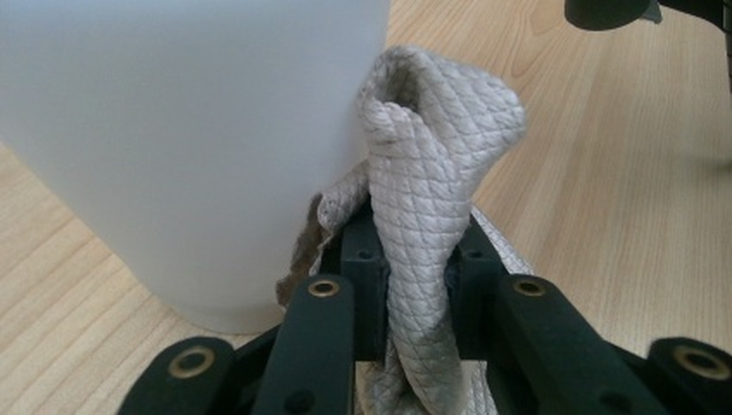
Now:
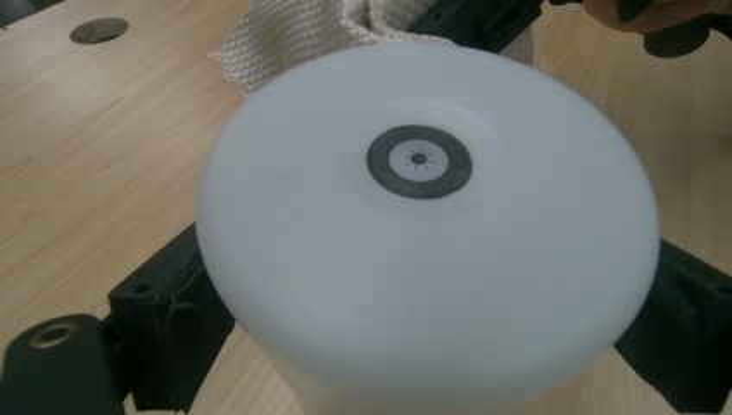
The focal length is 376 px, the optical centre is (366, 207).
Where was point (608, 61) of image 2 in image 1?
[598, 41]
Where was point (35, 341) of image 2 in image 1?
on the gripper
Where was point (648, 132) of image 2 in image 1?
[632, 124]
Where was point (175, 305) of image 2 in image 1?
on the gripper
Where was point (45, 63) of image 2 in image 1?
out of view
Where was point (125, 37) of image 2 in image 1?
out of view
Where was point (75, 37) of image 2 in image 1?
out of view
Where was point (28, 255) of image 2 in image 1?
out of view
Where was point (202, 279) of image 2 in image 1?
on the gripper
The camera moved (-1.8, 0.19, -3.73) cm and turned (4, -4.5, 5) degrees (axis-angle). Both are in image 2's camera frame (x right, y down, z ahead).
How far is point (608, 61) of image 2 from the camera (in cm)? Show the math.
In image 1: (598, 41)
Lens distortion: small
Without the rotation = (598, 41) rotated by (-4, 4.5, -5) degrees = (618, 43)
Shift in y = 43 - 61 = -18 px
Pixels from centre = 43 - 207 = -164 px
Depth = (focal length * move down - pixels from centre * move ahead) / shift = (376 * 0.19 - (-164) * (-3.73)) / (-18) = (71.44 - 611.72) / (-18) = -540.28 / (-18) = 30.0 cm
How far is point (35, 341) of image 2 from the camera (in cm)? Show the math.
In image 1: it moves with the camera, so can't triangulate
Depth by eye ~ 5.8 cm
